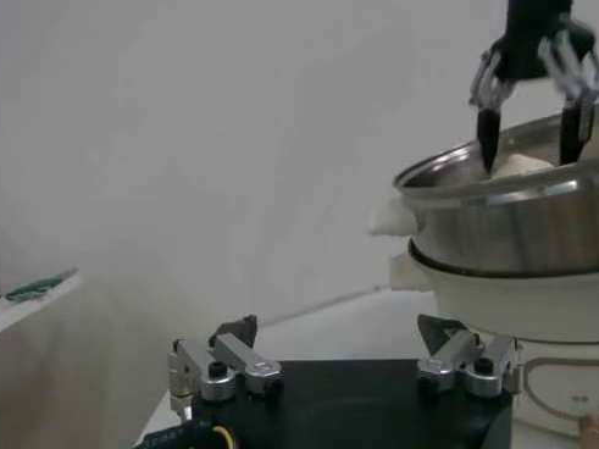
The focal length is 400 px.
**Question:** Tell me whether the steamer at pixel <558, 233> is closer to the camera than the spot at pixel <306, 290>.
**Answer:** Yes.

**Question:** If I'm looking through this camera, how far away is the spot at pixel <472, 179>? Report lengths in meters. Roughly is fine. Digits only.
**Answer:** 0.46

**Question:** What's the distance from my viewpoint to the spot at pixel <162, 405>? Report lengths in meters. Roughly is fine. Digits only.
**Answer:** 0.59

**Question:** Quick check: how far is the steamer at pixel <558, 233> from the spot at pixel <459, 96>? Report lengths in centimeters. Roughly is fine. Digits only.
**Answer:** 45

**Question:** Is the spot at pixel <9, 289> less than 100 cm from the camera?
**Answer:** Yes.

